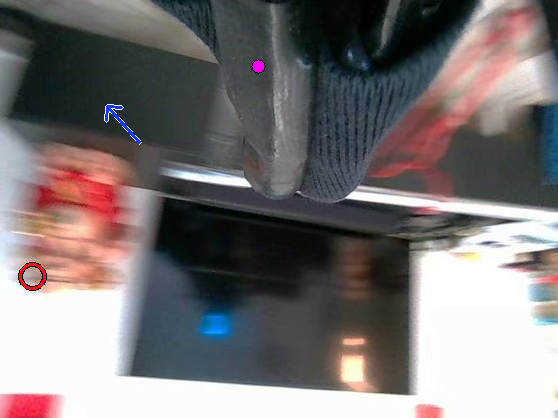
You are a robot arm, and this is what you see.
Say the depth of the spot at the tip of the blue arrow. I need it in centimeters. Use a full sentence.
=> The spot at the tip of the blue arrow sits 91.1 cm from the camera.
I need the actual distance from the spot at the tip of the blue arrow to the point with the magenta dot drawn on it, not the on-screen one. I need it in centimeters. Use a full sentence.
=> As the crow flies, the spot at the tip of the blue arrow to the point with the magenta dot drawn on it is 95.4 cm.
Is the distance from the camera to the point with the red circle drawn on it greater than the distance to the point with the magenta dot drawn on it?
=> Yep.
